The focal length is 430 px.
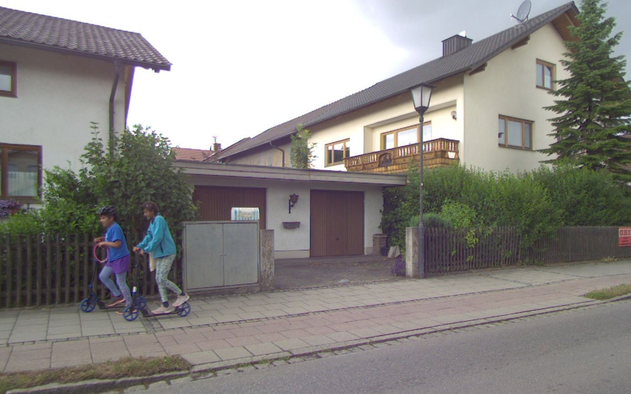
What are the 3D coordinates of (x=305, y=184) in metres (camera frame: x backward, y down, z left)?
(-14.83, -0.40, 0.35)

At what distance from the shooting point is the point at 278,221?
1422 cm

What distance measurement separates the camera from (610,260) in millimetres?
13197

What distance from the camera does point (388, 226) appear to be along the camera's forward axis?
16.2m

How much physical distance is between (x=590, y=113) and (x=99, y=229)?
1732cm

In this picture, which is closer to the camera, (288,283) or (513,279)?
(288,283)

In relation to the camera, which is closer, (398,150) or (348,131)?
(398,150)

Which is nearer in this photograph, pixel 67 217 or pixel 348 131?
pixel 67 217

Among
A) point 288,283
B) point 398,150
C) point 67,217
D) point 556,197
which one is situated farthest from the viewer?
point 398,150

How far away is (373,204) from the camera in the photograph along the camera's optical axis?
16349 millimetres

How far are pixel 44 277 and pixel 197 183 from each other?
278 inches

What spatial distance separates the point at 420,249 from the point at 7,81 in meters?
10.2

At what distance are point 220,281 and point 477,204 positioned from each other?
828 cm

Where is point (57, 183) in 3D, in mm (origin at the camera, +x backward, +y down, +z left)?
(-6880, -209, 4180)

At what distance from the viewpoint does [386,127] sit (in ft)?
72.0

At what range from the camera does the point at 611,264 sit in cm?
1202

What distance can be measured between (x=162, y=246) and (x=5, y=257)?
2.53 m

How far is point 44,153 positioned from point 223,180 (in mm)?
4886

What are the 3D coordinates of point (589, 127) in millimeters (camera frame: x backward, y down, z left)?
(-17153, -2589, -10706)

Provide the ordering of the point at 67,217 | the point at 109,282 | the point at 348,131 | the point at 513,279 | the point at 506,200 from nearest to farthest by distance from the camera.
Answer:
the point at 109,282 < the point at 67,217 < the point at 513,279 < the point at 506,200 < the point at 348,131

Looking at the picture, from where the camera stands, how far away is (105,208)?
5.85 metres

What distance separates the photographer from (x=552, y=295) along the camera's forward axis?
25.7ft

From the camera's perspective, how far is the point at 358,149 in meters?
22.9
